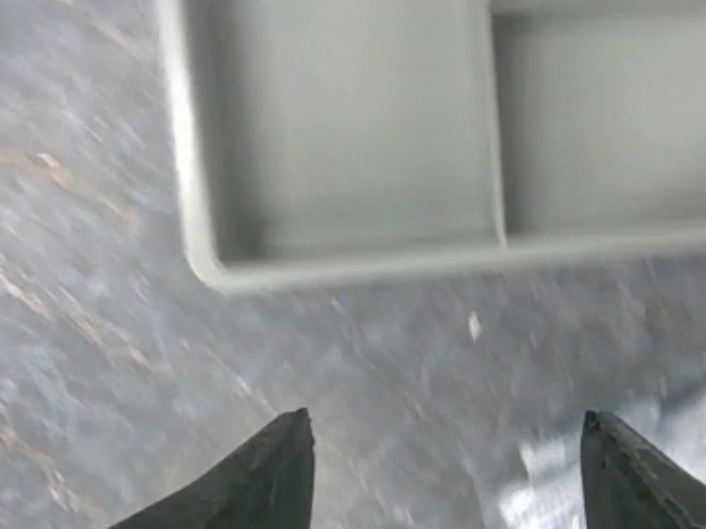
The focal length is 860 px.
range point (353,341) to point (325,484) (centimeters): 5.0
measured depth of point (333,146) (centimeters): 27.5
estimated depth of point (4,90) (centimeters): 27.8
Distance (point (384,522), point (333,146)) (centimeters): 12.6
